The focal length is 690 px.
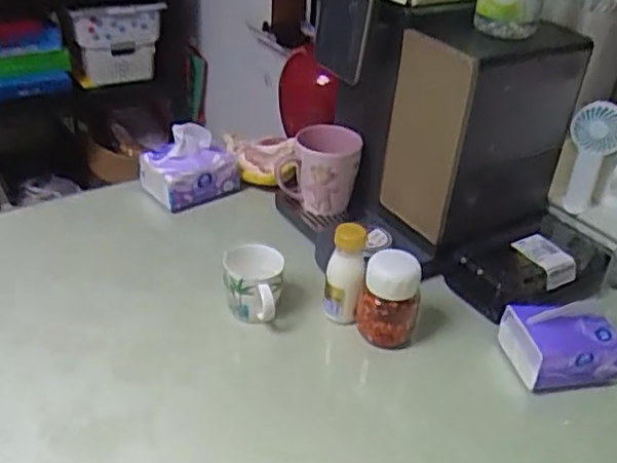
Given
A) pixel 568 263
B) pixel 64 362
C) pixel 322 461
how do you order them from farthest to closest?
pixel 568 263 > pixel 64 362 > pixel 322 461

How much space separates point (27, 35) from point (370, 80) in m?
0.956

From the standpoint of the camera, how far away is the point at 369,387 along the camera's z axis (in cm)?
85.1

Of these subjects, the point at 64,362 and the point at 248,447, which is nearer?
the point at 248,447

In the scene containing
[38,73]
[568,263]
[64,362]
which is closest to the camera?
[64,362]

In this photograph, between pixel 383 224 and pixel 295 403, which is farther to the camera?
pixel 383 224

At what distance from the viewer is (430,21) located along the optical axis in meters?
1.029

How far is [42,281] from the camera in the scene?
3.087ft

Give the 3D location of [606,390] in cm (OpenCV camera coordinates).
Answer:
(37.7, 20.1, 86.1)

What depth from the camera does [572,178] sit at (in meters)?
1.102

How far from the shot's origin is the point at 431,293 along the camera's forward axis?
1.002 meters

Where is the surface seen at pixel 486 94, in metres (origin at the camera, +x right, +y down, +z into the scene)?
(0.235, -0.180, 0.923)

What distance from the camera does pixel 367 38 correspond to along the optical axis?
109.1 cm

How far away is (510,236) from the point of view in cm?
103.2

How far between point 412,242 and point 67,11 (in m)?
1.245

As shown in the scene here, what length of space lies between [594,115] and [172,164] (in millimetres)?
658

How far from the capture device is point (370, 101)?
1.308m

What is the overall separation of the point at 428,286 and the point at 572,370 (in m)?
0.255

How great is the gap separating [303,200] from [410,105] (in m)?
0.230

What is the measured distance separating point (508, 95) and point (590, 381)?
388 mm

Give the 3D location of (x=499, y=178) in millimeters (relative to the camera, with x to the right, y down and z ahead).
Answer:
(287, -80, 1041)

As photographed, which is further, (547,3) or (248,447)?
(547,3)

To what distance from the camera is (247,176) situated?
1207 mm
